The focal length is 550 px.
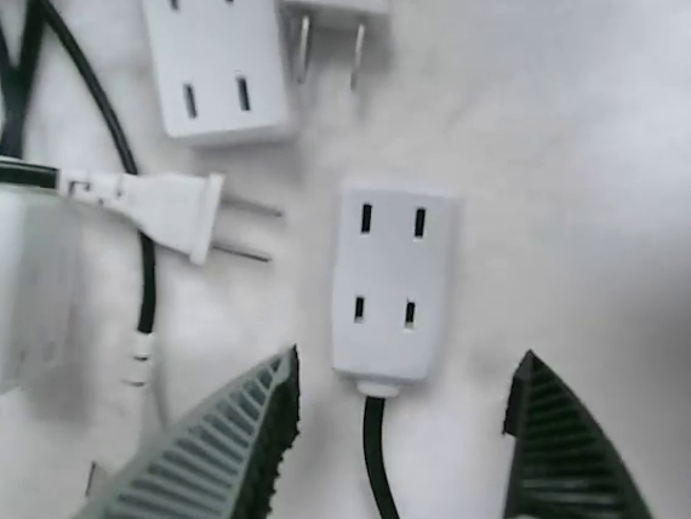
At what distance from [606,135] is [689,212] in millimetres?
29

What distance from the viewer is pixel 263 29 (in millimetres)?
113

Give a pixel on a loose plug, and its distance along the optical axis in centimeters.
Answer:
(167, 209), 12.7 centimeters

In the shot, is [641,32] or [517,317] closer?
[641,32]

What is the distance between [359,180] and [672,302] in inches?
3.34

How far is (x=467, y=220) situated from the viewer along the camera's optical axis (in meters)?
0.135

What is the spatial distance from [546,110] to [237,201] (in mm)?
75

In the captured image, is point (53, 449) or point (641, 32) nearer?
point (641, 32)

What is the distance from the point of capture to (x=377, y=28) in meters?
0.121

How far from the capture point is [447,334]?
0.145m

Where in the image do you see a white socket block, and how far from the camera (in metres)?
(388,279), 0.135 metres

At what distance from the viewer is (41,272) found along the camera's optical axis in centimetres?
12.4

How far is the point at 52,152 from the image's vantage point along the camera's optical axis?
0.130 m

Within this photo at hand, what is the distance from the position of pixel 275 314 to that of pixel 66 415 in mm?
69

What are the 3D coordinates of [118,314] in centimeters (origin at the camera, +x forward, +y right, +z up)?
(14.4, -6.0, -1.5)

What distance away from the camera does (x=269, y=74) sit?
0.116 m

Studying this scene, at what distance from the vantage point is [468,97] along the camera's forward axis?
0.414ft

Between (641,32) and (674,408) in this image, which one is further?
(674,408)

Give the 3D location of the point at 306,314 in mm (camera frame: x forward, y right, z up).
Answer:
(143, -10, -14)
